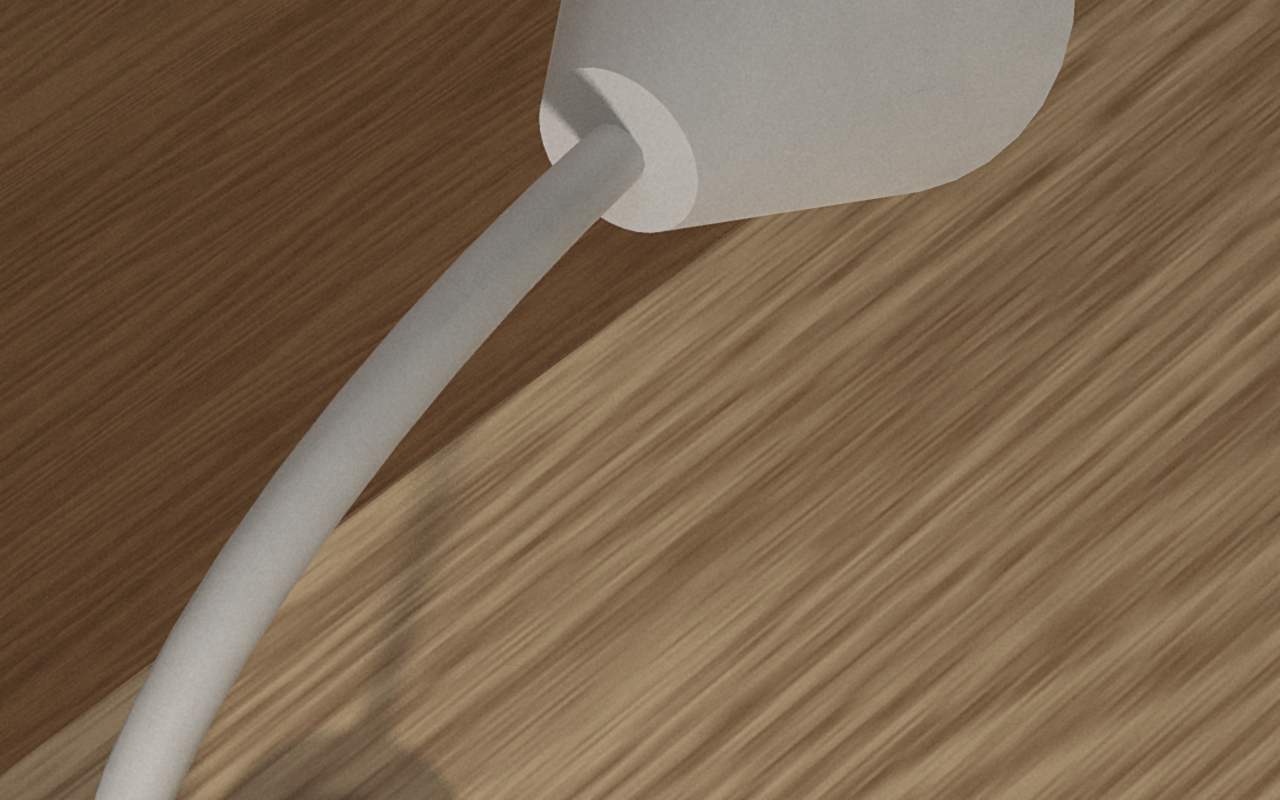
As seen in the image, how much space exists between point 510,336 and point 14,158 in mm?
595

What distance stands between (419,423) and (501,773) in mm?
812

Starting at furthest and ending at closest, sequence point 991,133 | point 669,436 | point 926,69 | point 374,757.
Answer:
point 669,436 → point 374,757 → point 991,133 → point 926,69

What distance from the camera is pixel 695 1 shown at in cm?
27.1

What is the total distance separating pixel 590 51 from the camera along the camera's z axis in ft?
0.899

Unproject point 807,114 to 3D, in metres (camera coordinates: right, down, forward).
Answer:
(0.035, -0.060, 0.281)

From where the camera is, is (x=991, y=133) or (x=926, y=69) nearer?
(x=926, y=69)

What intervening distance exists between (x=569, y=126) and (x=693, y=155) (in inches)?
1.22

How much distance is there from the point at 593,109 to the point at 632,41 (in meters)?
0.017

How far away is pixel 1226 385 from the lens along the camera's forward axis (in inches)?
26.38

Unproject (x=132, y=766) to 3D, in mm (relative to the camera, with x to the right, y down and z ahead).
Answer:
(-92, 67, 243)

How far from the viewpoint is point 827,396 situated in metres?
0.669

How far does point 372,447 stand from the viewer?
23.9 centimetres

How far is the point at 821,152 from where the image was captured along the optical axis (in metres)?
0.291

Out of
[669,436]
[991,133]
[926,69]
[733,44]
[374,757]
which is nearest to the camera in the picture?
[733,44]

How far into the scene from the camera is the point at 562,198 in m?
0.264

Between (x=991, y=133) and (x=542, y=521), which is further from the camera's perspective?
(x=542, y=521)

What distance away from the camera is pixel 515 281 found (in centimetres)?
25.5

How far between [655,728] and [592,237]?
898 mm

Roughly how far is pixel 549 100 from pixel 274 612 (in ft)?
0.395

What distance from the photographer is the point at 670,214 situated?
287 millimetres

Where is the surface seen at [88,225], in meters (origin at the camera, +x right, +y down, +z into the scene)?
(-0.604, -0.191, 1.463)

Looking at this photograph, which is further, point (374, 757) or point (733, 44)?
point (374, 757)
